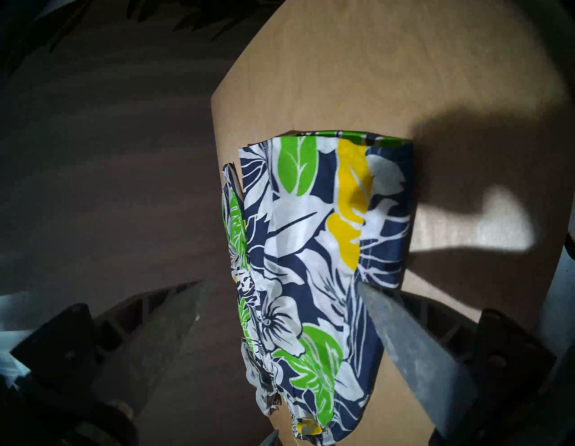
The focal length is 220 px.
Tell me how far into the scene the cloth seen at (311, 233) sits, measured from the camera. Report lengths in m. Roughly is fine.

~0.21 m

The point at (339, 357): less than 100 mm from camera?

No

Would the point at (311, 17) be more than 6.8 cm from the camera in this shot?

Yes

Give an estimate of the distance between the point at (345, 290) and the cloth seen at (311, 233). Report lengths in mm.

~63 mm

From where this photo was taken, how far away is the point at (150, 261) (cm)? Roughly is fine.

~101 cm

